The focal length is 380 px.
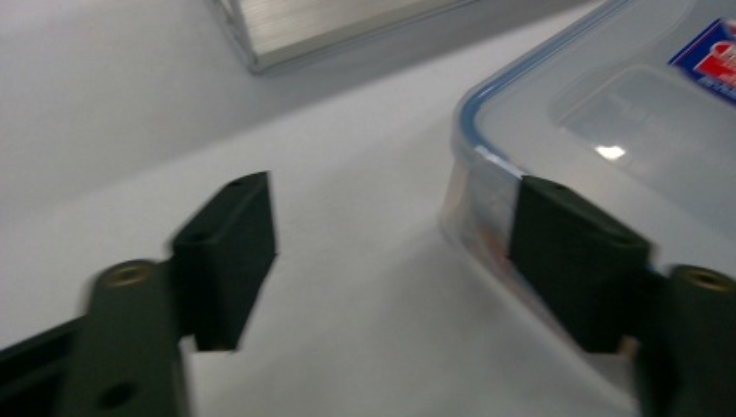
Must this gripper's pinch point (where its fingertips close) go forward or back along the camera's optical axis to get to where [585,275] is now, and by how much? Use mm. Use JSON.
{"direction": "back", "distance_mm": 34}

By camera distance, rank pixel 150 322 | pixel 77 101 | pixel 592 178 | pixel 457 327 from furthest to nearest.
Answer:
pixel 77 101 → pixel 592 178 → pixel 457 327 → pixel 150 322

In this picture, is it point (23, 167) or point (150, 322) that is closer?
point (150, 322)

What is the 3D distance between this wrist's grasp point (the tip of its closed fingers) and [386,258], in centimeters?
5.9

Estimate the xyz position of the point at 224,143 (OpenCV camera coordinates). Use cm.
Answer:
(-7.8, -3.6, 20.5)

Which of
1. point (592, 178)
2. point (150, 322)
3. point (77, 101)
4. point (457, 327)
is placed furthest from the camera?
point (77, 101)

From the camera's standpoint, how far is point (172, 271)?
0.075 m

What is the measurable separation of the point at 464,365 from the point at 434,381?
13 mm

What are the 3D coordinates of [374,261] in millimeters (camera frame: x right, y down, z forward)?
(3, 23, 166)

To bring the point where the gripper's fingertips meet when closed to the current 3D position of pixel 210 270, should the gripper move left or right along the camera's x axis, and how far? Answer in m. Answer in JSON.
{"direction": "left", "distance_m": 0.041}

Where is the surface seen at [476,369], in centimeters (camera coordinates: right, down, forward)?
(4.1, 6.0, 14.1)

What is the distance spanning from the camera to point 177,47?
0.252 m

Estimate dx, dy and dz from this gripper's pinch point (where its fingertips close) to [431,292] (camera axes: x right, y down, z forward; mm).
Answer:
(17, 33, 46)

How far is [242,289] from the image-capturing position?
8.5 centimetres

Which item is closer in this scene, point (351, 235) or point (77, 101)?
point (351, 235)

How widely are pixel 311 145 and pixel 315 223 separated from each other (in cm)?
4.9

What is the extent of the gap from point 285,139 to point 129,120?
9.4cm

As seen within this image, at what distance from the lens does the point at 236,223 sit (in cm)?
8.2

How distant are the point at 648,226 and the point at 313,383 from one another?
0.515 ft

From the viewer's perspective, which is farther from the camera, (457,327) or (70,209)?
(70,209)

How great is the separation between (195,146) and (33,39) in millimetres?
169

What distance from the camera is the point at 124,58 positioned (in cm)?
24.7

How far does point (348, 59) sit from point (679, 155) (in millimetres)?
191

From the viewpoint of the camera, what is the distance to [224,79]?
23.4 centimetres

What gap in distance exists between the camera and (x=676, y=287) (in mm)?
66

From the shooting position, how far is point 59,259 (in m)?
0.168

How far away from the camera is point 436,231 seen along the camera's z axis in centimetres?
17.4
